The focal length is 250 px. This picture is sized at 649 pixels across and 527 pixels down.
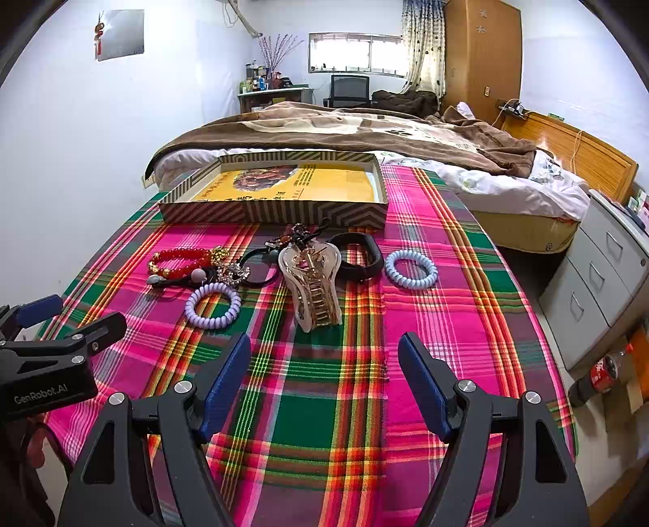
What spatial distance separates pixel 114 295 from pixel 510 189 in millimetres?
1021

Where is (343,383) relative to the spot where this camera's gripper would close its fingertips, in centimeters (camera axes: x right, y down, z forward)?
(1.3, 3.9, 2.9)

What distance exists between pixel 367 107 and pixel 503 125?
139.7 centimetres

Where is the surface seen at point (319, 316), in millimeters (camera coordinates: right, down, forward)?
(-2, 32, 179)

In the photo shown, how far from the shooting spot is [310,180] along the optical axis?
0.407m

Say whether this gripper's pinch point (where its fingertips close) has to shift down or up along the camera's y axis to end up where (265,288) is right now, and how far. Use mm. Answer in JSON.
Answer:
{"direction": "up", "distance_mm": 21}

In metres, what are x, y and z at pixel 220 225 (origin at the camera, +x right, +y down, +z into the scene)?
(-0.138, -0.063, 0.314)

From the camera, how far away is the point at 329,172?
44.1cm

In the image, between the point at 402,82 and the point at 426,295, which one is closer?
the point at 426,295

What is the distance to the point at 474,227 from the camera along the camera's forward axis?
31.0cm

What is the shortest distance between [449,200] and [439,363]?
374 mm

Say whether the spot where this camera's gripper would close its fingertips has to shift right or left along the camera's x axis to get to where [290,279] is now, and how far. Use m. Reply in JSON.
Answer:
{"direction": "left", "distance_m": 0.024}

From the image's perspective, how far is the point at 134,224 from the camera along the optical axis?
33.2cm

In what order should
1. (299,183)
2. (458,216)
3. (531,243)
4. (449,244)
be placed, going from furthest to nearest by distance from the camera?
(531,243) → (299,183) → (458,216) → (449,244)

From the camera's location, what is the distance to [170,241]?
0.291 metres

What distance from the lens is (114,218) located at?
1.089m

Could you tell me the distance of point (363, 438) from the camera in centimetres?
12.7

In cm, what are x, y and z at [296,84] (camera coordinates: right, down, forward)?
(-29.7, -215.6, 227.2)

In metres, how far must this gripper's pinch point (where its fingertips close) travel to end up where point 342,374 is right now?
0.050

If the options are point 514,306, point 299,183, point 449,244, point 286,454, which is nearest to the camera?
point 286,454

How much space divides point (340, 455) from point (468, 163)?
3.229 feet

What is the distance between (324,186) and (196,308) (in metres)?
0.275

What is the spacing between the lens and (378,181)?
1.254 feet

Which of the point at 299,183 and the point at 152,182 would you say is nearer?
the point at 299,183

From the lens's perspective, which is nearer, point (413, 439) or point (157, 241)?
point (413, 439)

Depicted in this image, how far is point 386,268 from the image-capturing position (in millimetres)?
238

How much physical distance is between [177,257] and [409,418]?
286 millimetres
